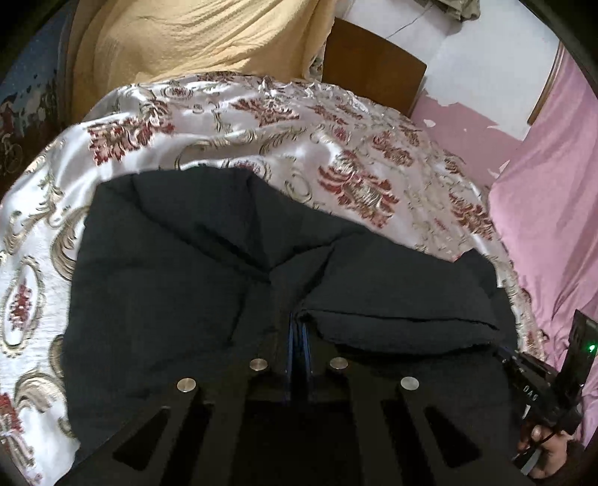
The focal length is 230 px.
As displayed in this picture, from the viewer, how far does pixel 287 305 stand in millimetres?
141

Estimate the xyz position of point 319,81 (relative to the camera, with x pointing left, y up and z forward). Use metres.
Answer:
(-0.138, 1.035, 1.029)

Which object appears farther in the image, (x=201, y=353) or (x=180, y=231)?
(x=180, y=231)

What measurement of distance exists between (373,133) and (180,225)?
600mm

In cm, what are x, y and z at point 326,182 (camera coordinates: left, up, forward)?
(-4.8, 12.4, 34.5)

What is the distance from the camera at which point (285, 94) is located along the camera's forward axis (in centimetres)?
69.7

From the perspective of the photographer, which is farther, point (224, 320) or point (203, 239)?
point (203, 239)

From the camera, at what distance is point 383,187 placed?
1.269 feet

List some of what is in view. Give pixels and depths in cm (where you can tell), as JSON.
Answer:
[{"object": "floral satin bedspread", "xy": [262, 122], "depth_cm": 36.0}, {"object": "large black padded jacket", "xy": [179, 268], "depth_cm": 14.0}, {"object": "wooden headboard", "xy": [373, 70], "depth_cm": 99.6}, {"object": "yellow cloth", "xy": [187, 37]}]

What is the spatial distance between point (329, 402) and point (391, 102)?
167.3 centimetres

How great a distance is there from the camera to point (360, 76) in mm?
1025

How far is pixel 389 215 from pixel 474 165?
101.4 cm

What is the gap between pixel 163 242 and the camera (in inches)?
5.68

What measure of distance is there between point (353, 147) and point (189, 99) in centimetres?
35.7

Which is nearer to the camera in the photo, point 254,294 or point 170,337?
point 170,337

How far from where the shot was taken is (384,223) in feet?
1.08

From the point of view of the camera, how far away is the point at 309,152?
0.37m

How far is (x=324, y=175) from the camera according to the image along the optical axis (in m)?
0.35
